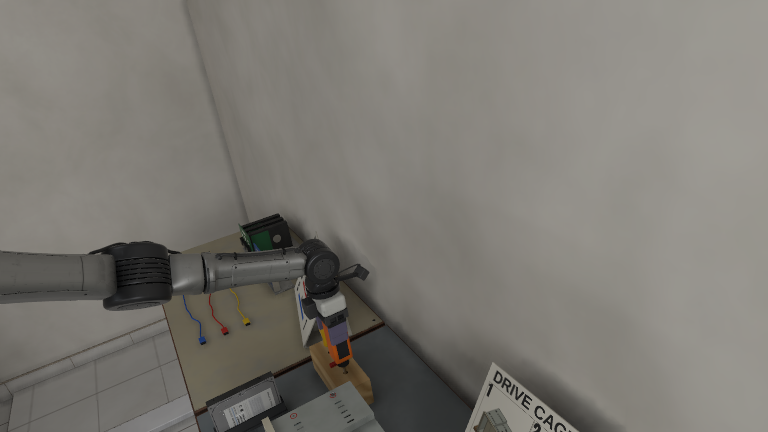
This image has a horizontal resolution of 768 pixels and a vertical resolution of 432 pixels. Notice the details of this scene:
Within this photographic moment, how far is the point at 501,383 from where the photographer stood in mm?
810

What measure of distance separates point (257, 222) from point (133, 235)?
116.2 centimetres

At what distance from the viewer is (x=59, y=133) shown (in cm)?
230.7

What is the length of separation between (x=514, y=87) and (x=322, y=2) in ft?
1.986

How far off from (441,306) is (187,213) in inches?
80.61

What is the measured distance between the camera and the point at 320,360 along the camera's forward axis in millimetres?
1178

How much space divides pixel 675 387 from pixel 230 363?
1062 mm

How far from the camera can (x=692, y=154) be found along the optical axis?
0.486m

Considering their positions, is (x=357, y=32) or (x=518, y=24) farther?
(x=357, y=32)

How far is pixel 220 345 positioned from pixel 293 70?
799 mm

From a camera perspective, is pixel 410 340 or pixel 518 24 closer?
pixel 518 24

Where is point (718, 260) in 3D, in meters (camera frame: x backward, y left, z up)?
(-0.499, -0.336, -0.045)

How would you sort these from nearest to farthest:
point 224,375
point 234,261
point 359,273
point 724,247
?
point 724,247 → point 234,261 → point 359,273 → point 224,375

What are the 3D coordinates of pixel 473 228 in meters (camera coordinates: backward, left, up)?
(-0.867, -0.156, -0.022)

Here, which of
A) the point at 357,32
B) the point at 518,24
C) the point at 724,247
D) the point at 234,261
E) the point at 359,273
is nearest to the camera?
the point at 724,247

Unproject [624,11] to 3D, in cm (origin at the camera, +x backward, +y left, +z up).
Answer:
(-49.8, -24.1, 20.5)

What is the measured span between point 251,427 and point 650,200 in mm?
950

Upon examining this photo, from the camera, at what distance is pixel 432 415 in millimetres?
1078

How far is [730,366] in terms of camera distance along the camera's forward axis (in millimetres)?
526

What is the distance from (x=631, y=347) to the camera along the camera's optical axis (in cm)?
63.9

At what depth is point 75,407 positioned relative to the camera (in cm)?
240.3

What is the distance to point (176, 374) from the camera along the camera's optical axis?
251.8cm
